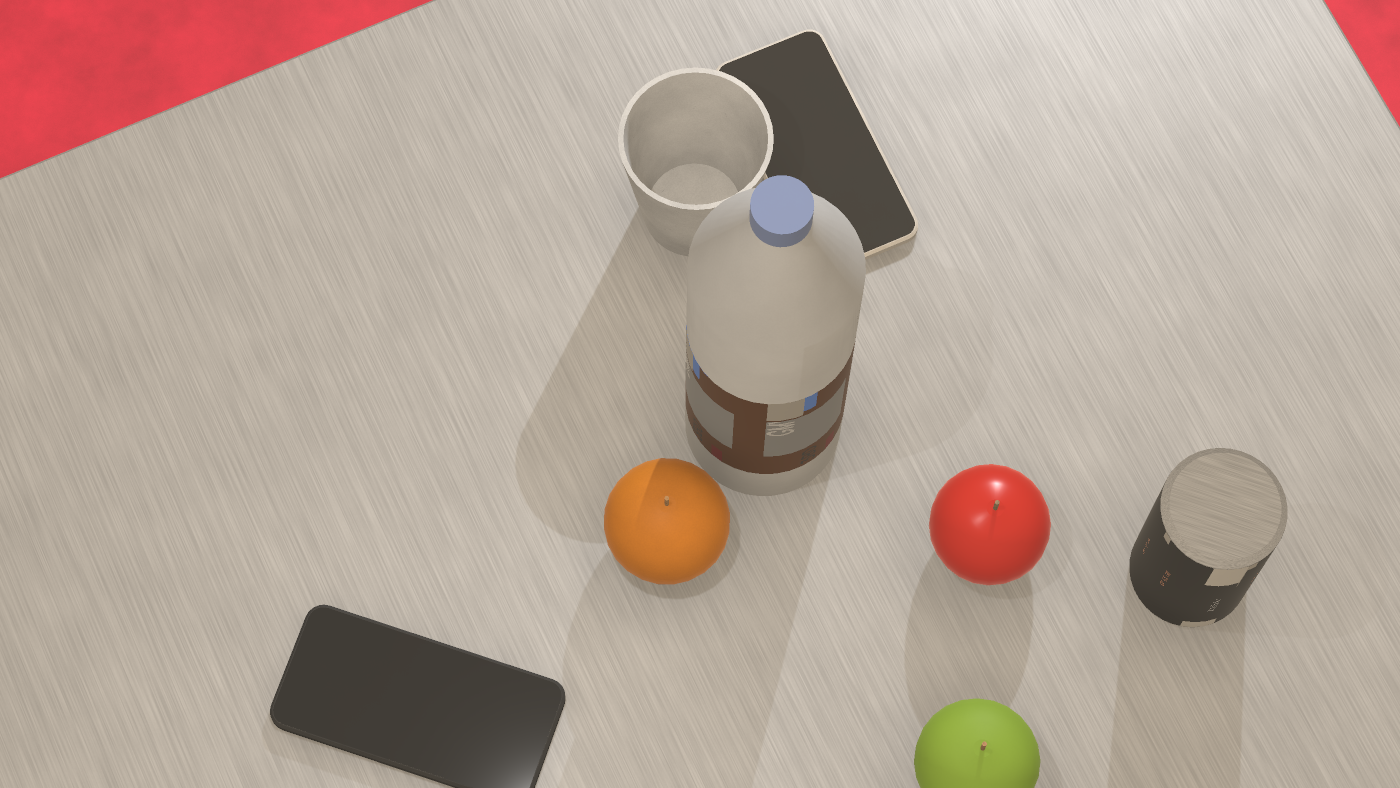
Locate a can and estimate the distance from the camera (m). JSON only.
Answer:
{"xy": [1207, 537], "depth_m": 1.560}

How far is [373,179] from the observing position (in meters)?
1.76

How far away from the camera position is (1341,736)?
5.416 ft

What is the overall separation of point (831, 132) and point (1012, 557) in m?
0.29

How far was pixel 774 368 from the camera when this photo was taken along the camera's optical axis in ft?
4.91

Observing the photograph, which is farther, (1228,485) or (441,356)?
(441,356)

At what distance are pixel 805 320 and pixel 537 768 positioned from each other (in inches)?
12.69

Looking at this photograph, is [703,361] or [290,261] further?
[290,261]

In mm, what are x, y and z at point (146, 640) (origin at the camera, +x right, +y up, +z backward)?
(-304, -135, -1663)

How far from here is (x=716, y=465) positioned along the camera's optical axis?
65.80 inches

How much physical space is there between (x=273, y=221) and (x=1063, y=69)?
1.545ft

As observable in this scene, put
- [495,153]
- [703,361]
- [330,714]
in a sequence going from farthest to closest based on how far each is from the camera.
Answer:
[495,153]
[330,714]
[703,361]

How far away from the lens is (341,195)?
5.750 feet

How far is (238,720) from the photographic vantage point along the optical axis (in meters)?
1.65

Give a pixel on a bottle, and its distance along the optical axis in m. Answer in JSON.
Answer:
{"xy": [770, 336], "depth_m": 1.468}

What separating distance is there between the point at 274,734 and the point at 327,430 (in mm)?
176

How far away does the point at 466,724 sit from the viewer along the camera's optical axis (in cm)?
164.0

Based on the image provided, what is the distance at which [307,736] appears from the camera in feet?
5.38

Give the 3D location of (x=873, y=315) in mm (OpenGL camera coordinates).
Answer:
(99, 45, -1731)
